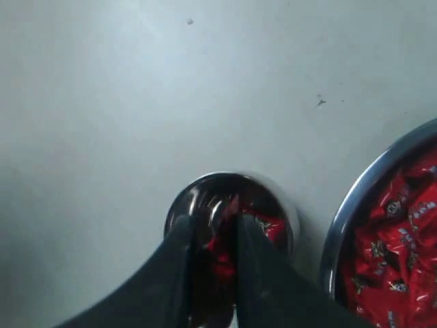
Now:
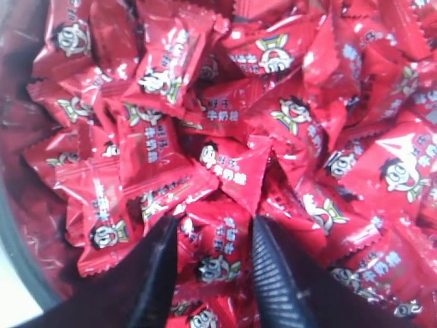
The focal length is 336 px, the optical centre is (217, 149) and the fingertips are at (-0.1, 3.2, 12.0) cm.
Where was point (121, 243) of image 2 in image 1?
out of view
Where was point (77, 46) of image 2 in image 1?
[395, 213]
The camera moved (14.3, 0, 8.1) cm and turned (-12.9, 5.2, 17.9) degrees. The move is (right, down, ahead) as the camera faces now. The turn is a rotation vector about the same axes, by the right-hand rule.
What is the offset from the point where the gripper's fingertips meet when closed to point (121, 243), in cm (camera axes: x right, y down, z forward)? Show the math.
Match in image 1: out of view, so can't triangulate
Estimated depth ≈ 13.5 cm
Right of the camera = (x − centre x) × depth ÷ focal length = (121 − 217) × 13.5 ÷ 336 = -3.9 cm
Down from the camera = (y − centre y) × depth ÷ focal length = (243 − 149) × 13.5 ÷ 336 = 3.8 cm
From the fingertips = (right, down, depth) − fingertips = (-3.9, 3.8, 13.5) − (-0.1, 3.2, 12.0) = (-3.8, 0.6, 1.5) cm
Between the fingers? maybe
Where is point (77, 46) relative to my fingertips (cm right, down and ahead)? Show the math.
Match in image 1: (395, 213)
Lens distortion: small
With the camera's turn undone = (395, 213) rotated by (12.9, -5.2, -17.9) degrees = (357, 86)
Shift in x = 357 − 77 = 280 px
Pixels from centre = 357 − 217 = 140 px
Depth = (focal length × move right − pixels from centre × move ahead) ÷ shift = (336 × 14.3 − 140 × 8.1) ÷ 280 = (4804.8 − 1134) ÷ 280 = 3670.8 ÷ 280 = 13.1 cm
Right of the camera = (x − centre x) × depth ÷ focal length = (77 − 217) × 13.1 ÷ 336 = -5.5 cm
Down from the camera = (y − centre y) × depth ÷ focal length = (46 − 149) × 13.1 ÷ 336 = -4.0 cm
From the fingertips = (right, down, depth) − fingertips = (-5.5, -4.0, 13.1) − (-0.1, 3.2, 12.0) = (-5.4, -7.2, 1.1) cm
Between the fingers? no
